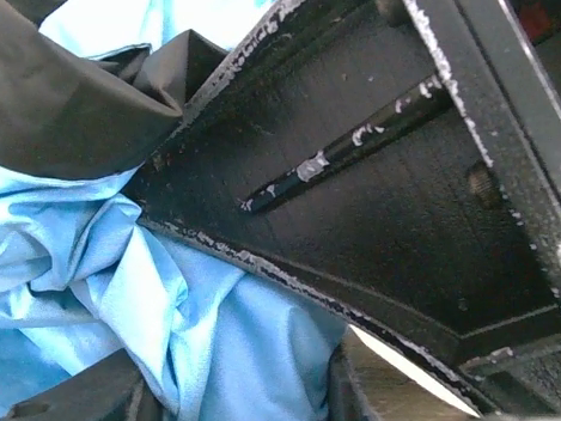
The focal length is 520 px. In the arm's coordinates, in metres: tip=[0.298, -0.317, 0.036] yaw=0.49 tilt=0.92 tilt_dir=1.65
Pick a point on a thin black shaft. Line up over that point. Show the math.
Thin black shaft: at (422, 102)
Going straight down, the gripper lands at: (260, 311)
Gap right in the image ≈ -0.013 m, after correcting for the viewing angle (in raw pixels, the point is right of the landing spot)
Gap up in the image ≈ 0.044 m
Image right, in the arm's axes = (cos(yaw), sin(yaw)) = (cos(0.49), sin(0.49)) = (0.882, 0.471)
Image up, in the arm's axes = (-sin(yaw), cos(yaw)) = (-0.471, 0.882)
Move = gap right · image right + gap up · image up = -0.013 · (0.882, 0.471) + 0.044 · (-0.471, 0.882) = (-0.032, 0.033) m
Target = tip + move = (0.298, -0.317) + (-0.032, 0.033) = (0.266, -0.284) m
Length of the move = √((-0.032)² + 0.033²) = 0.046 m
Already lined up (within 0.02 m)? 0.046 ≥ 0.02, so no
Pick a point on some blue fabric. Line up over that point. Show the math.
Blue fabric: at (20, 251)
Going straight down, the gripper lands at: (260, 311)
Gap right in the image ≈ -0.062 m
Gap up in the image ≈ 0.022 m
Image right, in the arm's axes = (cos(yaw), sin(yaw)) = (cos(0.49), sin(0.49)) = (0.882, 0.471)
Image up, in the arm's axes = (-sin(yaw), cos(yaw)) = (-0.471, 0.882)
Move = gap right · image right + gap up · image up = -0.062 · (0.882, 0.471) + 0.022 · (-0.471, 0.882) = (-0.065, -0.010) m
Target = tip + move = (0.298, -0.317) + (-0.065, -0.010) = (0.233, -0.327) m
Length of the move = √((-0.065)² + (-0.010)²) = 0.066 m
Already lined up (within 0.02 m)? 0.066 ≥ 0.02, so no
